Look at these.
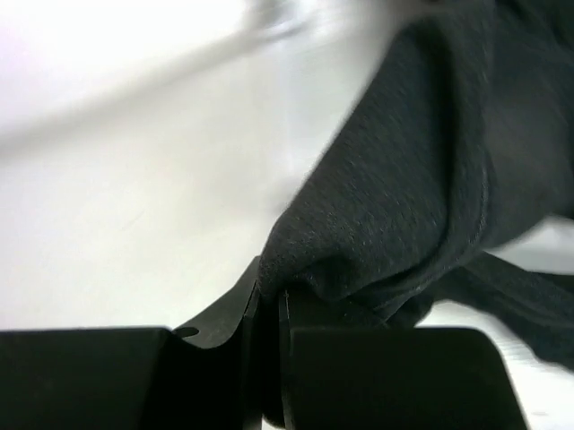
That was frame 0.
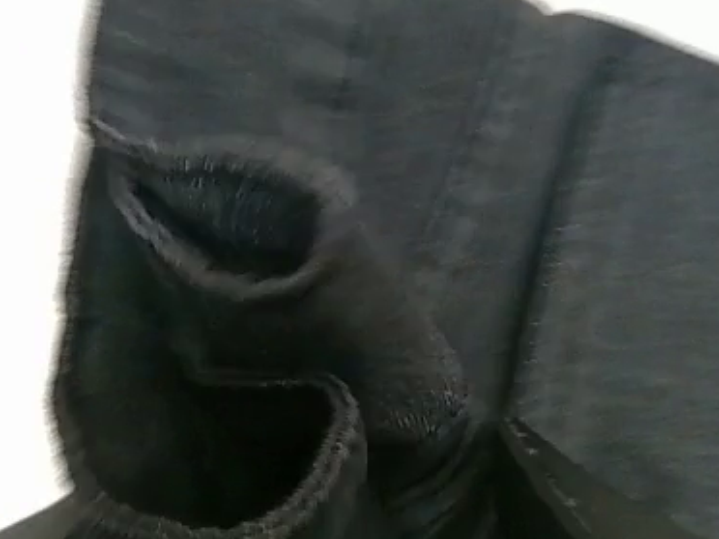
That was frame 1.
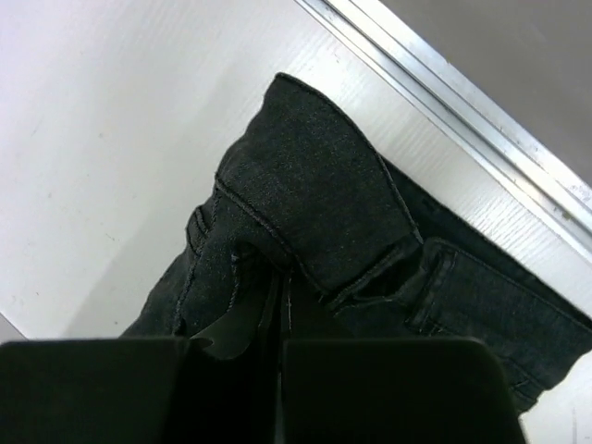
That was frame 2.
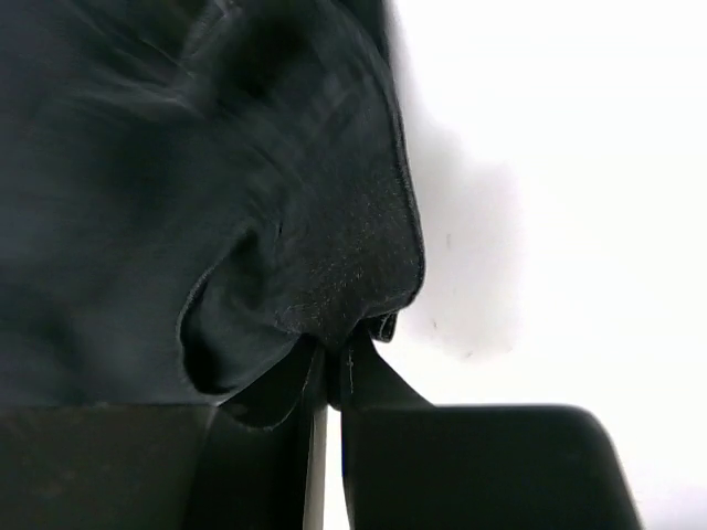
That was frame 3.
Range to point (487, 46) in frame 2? Point (487, 46) in frame 2 lies at roughly 22.9 centimeters from the camera.
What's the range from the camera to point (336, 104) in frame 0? Point (336, 104) in frame 0 appears at a camera distance of 34.3 centimeters.
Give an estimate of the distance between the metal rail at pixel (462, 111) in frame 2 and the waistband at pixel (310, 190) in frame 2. Measured in 3D, the distance from the metal rail at pixel (462, 111) in frame 2 to the waistband at pixel (310, 190) in frame 2 is 16.4 centimeters.
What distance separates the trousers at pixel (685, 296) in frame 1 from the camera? The depth of the trousers at pixel (685, 296) in frame 1 is 17.2 centimeters.
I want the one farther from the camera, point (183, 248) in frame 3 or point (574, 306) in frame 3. Between point (183, 248) in frame 3 and point (574, 306) in frame 3, the one lying at greater depth is point (183, 248) in frame 3.
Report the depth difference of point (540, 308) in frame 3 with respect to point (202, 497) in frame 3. Depth-wise, point (540, 308) in frame 3 exceeds point (202, 497) in frame 3 by 17.4 centimeters.
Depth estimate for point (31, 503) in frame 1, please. Point (31, 503) in frame 1 sits 25.3 centimeters from the camera.
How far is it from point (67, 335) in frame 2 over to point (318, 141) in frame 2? From point (67, 335) in frame 2 to point (318, 141) in frame 2 it is 30.8 centimeters.
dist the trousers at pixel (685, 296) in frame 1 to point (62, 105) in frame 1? The distance from the trousers at pixel (685, 296) in frame 1 to point (62, 105) in frame 1 is 19.8 centimeters.
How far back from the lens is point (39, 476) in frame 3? Point (39, 476) in frame 3 sits 3.1 centimeters from the camera.
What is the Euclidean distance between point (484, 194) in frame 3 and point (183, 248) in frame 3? The real-world distance between point (484, 194) in frame 3 and point (183, 248) in frame 3 is approximately 15.7 centimeters.
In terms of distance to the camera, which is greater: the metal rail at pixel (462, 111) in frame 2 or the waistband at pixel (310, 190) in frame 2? Of the pair the metal rail at pixel (462, 111) in frame 2 and the waistband at pixel (310, 190) in frame 2, the one farther out is the metal rail.
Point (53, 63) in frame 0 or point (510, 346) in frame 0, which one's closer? Of point (510, 346) in frame 0 and point (53, 63) in frame 0, the camera is closer to point (510, 346) in frame 0.
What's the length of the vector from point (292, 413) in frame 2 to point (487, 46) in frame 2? Measured point to point, point (292, 413) in frame 2 and point (487, 46) in frame 2 are 26.5 centimeters apart.
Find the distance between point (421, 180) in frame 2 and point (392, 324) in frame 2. The distance separating point (421, 180) in frame 2 and point (392, 324) in frame 2 is roughly 9.9 centimeters.
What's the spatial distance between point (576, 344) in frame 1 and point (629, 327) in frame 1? Going straight from point (576, 344) in frame 1 to point (629, 327) in frame 1 covers 1.3 centimeters.
